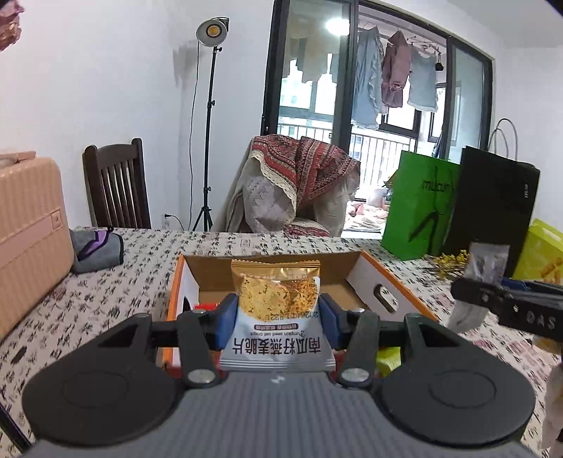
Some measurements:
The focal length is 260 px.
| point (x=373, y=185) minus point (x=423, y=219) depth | 122.9 inches |
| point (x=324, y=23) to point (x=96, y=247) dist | 102.4 inches |
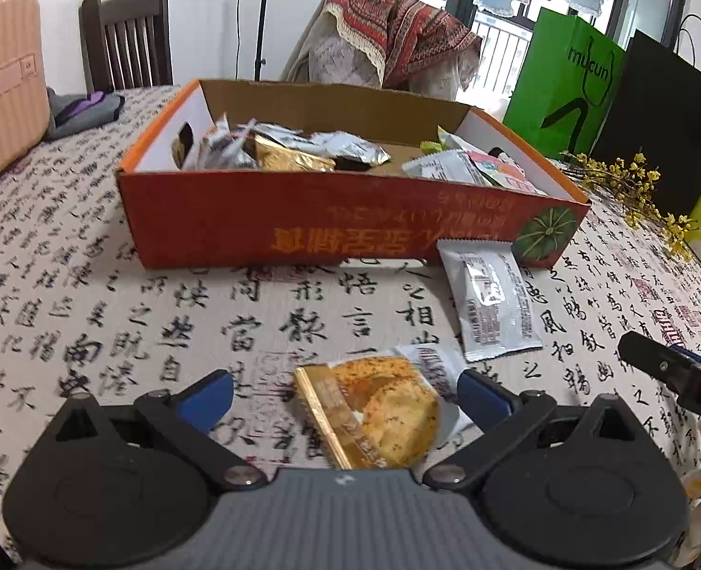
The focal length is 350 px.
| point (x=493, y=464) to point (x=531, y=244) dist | 8.7 inches |
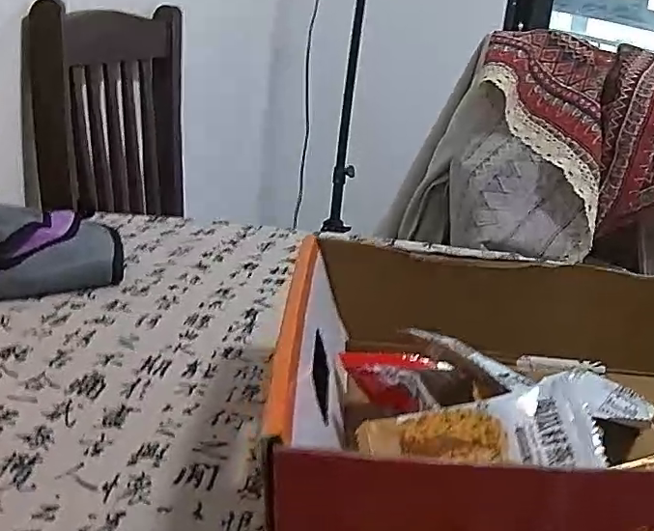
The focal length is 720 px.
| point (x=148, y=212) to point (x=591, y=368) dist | 33.3 inches |
